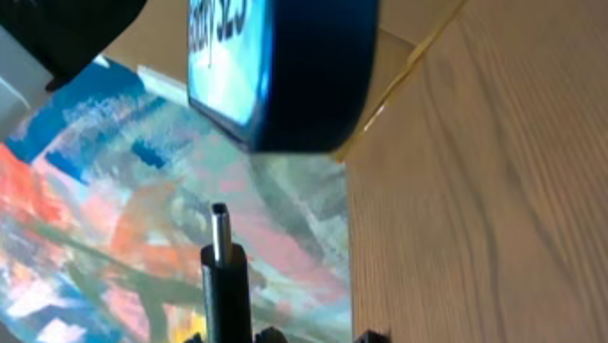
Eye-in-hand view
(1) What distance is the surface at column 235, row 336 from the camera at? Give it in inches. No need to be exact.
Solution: 3 inches
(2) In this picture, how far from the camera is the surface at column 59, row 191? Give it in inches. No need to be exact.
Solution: 38 inches
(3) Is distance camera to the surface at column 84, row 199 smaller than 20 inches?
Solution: no
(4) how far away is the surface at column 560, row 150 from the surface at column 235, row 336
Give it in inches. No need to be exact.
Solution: 18 inches
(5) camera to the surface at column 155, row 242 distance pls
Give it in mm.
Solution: 1046 millimetres
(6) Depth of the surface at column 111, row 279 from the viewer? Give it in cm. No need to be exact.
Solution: 112 centimetres
